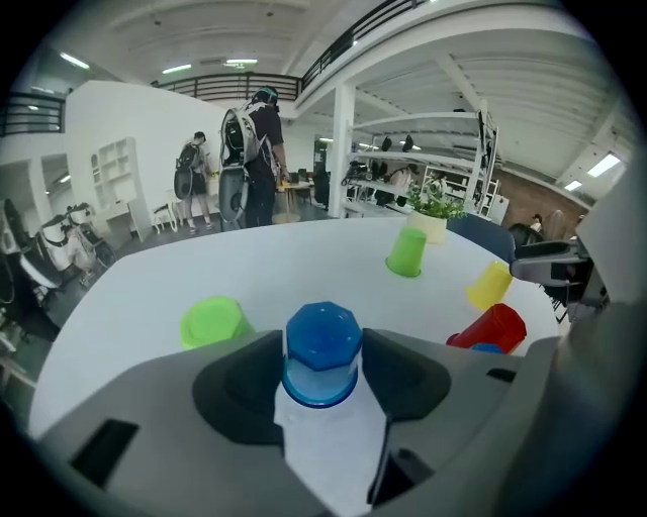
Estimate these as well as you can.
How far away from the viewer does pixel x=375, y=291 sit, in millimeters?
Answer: 229 mm
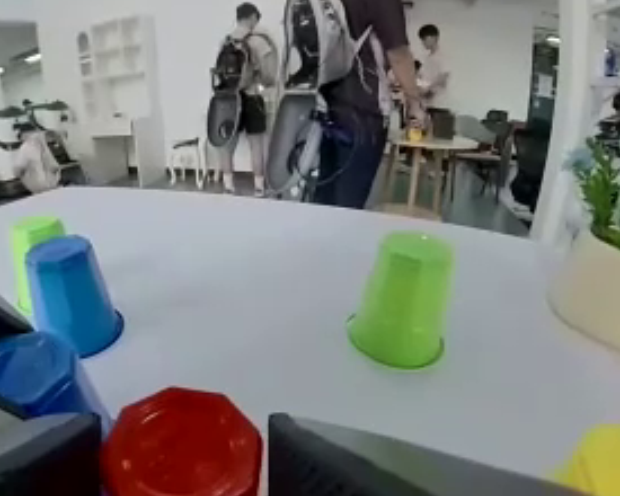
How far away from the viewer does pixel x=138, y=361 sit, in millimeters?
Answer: 211 mm
